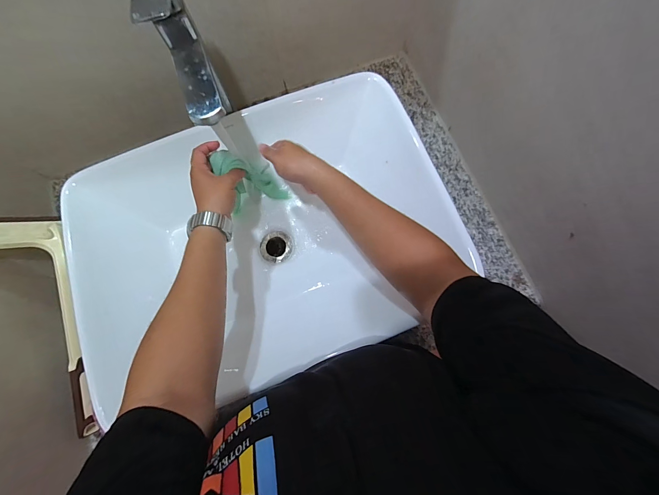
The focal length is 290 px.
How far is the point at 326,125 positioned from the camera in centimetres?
52.5

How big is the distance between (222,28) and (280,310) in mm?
465

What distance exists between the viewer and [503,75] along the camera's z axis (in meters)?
0.428

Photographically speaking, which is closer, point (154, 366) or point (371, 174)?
point (154, 366)

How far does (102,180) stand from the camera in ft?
1.595

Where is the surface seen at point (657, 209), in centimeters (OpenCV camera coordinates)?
(35.2, -4.0, 31.1)

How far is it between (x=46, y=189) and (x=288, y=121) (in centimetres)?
46.1

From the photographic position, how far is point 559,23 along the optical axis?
326 mm

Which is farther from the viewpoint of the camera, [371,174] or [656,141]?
[371,174]

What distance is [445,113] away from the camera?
1.952ft

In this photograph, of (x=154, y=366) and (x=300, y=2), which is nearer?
(x=154, y=366)

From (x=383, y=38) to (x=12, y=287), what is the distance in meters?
0.796

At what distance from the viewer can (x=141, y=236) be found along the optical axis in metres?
0.521

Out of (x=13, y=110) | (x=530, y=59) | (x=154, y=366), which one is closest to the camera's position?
(x=154, y=366)

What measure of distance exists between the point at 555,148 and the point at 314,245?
382mm

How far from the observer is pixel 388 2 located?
51.8 centimetres

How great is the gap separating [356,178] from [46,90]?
0.526 m

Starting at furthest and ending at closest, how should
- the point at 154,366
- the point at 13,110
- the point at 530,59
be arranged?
the point at 13,110
the point at 530,59
the point at 154,366

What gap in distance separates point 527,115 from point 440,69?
22.6 cm

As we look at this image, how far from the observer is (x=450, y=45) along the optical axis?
1.660ft

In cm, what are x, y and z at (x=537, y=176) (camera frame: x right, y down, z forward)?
(31.4, -10.8, 43.7)

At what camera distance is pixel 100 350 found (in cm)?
42.7

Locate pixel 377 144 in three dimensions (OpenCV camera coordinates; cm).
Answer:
(8.4, -18.0, 50.8)
